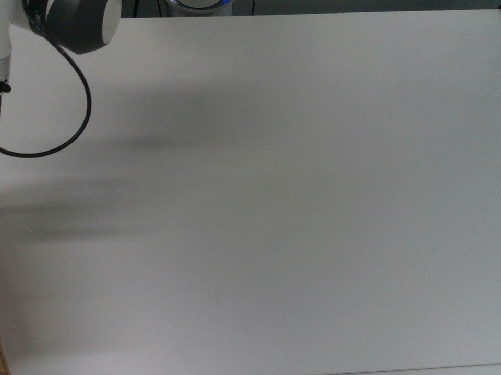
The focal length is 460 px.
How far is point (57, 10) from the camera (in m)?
0.515
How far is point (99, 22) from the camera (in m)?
0.530
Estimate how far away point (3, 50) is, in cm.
50.4
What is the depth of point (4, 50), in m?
0.504
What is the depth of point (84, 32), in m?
0.529
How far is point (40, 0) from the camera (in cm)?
51.3
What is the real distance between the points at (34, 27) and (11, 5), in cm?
6.0
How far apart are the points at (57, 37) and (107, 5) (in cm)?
7.1
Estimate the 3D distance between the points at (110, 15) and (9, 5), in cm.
10.6
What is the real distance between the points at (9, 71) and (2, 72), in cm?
1.5
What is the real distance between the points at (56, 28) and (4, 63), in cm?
6.9
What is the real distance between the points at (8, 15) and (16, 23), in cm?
6.9
